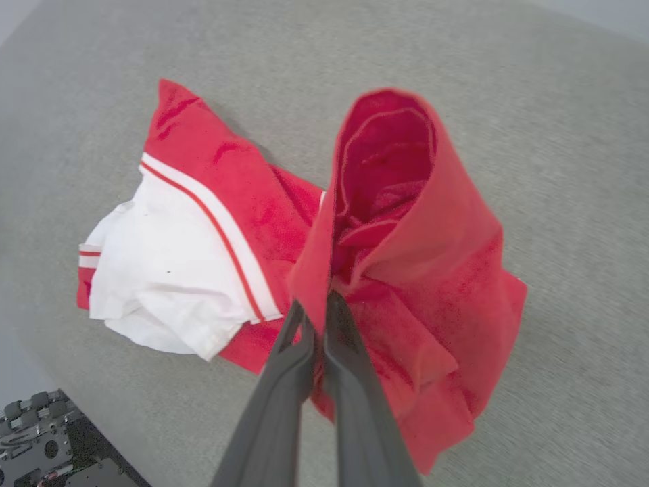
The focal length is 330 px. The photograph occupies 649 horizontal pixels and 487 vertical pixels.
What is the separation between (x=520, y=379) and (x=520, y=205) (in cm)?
10.6

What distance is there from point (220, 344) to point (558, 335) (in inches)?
7.86

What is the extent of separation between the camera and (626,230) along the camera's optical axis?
0.202 m

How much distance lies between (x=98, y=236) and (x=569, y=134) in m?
0.341

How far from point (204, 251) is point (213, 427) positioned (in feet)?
0.392

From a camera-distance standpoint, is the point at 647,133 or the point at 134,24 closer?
the point at 647,133

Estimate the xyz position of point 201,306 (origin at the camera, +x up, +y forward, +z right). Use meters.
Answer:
(-0.039, 0.205, -0.077)

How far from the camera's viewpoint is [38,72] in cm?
36.6

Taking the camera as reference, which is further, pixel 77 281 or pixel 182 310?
pixel 77 281

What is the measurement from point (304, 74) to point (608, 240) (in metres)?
0.245

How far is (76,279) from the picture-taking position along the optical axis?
271 mm

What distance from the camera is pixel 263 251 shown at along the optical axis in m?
0.207

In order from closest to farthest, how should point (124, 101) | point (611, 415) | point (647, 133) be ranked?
point (611, 415)
point (647, 133)
point (124, 101)

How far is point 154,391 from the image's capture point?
0.231 meters

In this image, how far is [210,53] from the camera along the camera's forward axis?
0.312 metres

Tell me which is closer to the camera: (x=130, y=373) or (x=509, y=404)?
(x=509, y=404)

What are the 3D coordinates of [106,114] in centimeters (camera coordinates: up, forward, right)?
(12.1, 31.2, -20.4)

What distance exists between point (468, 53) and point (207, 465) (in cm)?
36.0

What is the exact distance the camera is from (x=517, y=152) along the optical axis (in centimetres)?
23.0

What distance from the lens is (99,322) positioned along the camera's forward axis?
255 millimetres

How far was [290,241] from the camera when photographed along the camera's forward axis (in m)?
0.210

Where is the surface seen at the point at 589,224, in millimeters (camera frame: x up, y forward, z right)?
(11, 206, 162)

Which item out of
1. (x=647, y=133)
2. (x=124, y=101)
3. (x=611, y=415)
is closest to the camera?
(x=611, y=415)
